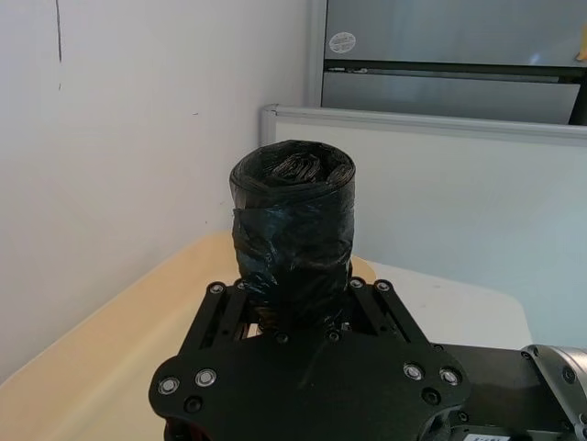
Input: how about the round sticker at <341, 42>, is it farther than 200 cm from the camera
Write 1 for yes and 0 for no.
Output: 0
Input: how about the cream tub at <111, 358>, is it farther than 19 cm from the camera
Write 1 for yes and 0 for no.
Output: 1
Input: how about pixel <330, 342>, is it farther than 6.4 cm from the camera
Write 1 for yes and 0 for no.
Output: 1
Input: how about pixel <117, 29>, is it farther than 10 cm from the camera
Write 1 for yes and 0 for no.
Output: 1
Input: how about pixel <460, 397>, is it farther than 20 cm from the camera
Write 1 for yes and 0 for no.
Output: 0
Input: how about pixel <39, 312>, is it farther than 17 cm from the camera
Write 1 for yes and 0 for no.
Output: 1
